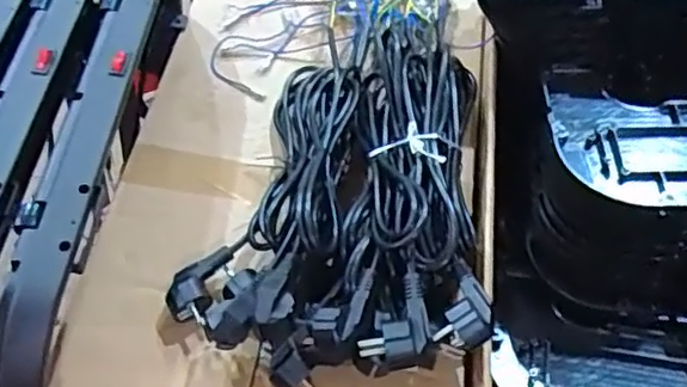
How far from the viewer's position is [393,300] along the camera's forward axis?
576mm

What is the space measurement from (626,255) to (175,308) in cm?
39.8

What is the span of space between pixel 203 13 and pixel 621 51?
45.7 centimetres

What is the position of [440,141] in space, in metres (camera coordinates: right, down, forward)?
(0.084, -0.045, 0.626)

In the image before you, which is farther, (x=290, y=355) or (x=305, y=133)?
(x=305, y=133)

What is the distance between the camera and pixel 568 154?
65.0 centimetres

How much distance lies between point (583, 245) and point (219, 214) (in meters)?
0.34

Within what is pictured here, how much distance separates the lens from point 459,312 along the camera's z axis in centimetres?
53.6

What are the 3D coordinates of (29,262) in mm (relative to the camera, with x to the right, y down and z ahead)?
(-227, 50, 518)

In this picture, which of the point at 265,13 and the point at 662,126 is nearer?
the point at 662,126

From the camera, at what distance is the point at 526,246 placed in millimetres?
721

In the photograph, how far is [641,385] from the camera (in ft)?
2.02

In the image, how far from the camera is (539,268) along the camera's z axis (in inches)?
27.86

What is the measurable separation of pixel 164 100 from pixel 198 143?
0.08 metres

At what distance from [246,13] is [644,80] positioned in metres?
0.43

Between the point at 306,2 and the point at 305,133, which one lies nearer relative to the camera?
the point at 305,133

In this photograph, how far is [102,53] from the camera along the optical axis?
0.62m

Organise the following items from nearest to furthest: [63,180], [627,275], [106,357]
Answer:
[63,180]
[106,357]
[627,275]

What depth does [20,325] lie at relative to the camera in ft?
1.70

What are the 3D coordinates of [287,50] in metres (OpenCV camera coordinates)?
(-0.063, -0.160, 0.800)

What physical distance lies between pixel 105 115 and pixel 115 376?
8.64 inches

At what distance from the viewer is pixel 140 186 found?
70.3 centimetres

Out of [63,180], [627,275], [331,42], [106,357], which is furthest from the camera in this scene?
[331,42]
